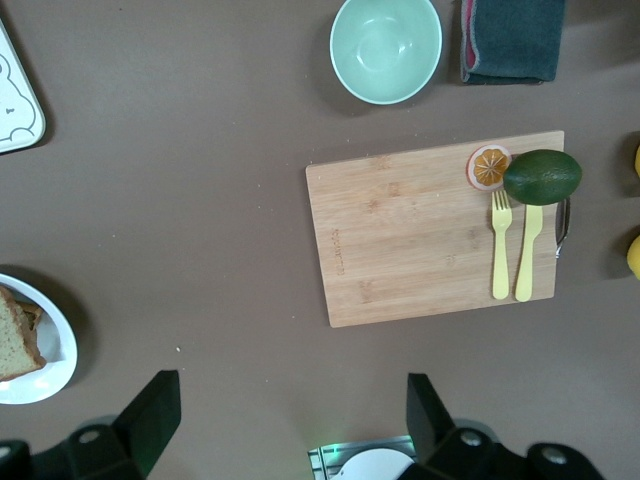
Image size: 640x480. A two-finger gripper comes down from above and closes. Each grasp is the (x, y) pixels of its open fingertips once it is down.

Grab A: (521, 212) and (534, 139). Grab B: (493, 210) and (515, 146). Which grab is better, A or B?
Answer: A

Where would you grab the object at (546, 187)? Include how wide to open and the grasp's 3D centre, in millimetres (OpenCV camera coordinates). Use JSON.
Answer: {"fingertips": [[530, 211], [544, 140]], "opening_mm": 86, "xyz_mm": [261, -78, 466]}

